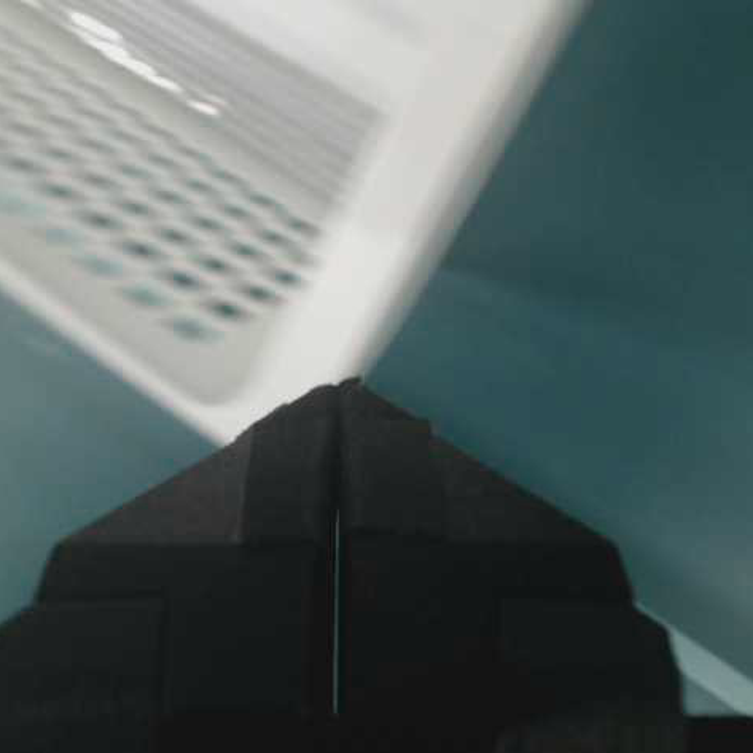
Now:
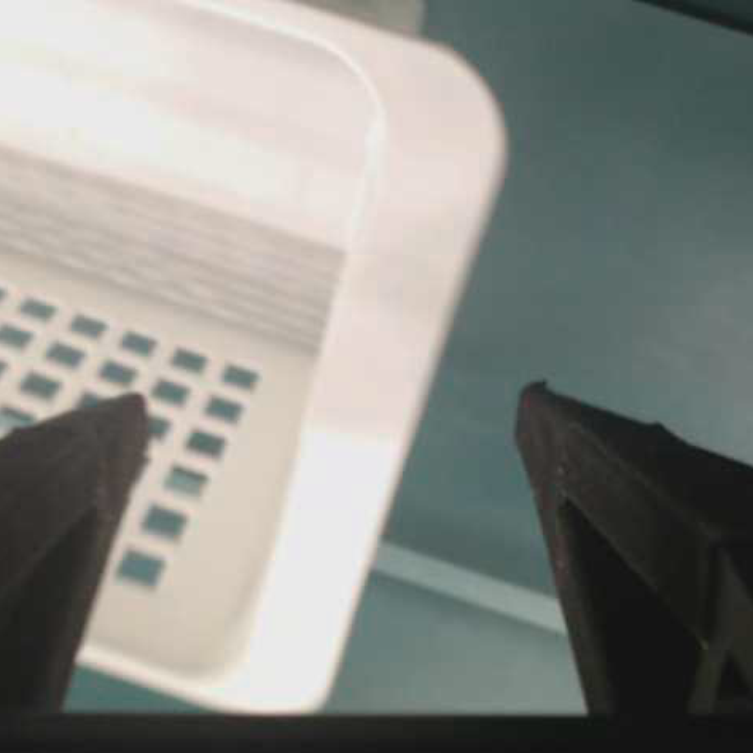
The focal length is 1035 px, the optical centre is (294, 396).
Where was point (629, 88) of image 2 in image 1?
[725, 45]
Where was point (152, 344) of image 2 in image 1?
[245, 197]
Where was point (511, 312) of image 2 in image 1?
[573, 247]
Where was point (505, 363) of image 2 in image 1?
[556, 297]
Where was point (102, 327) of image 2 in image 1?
[207, 171]
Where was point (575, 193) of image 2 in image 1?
[655, 139]
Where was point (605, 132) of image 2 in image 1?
[694, 85]
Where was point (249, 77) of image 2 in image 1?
out of view
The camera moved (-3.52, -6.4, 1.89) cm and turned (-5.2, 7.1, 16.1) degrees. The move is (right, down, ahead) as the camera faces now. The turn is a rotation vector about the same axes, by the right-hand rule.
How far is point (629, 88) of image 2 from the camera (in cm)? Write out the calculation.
Same point in image 1: (725, 45)
Lens distortion: small
Without the rotation = (725, 45) rotated by (5.2, -7.1, -16.1) degrees = (471, -137)
Shift in y = -137 - 88 = -225 px
Pixels from centre = -137 - 396 = -533 px
Depth = (focal length * move down - pixels from centre * move ahead) / shift = (1035 * (-6.4) - (-533) * 1.89) / (-225) = (-6624 - (-1007.37)) / (-225) = -5616.63 / (-225) = 25.0 cm
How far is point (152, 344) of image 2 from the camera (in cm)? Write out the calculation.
Same point in image 1: (245, 197)
Lens distortion: small
Without the rotation = (245, 197) rotated by (5.2, -7.1, -16.1) degrees = (45, 135)
Shift in y = 135 - 344 = -209 px
Pixels from centre = 135 - 396 = -261 px
Depth = (focal length * move down - pixels from centre * move ahead) / shift = (1035 * (-6.4) - (-261) * 1.89) / (-209) = (-6624 - (-493.29)) / (-209) = -6130.71 / (-209) = 29.3 cm
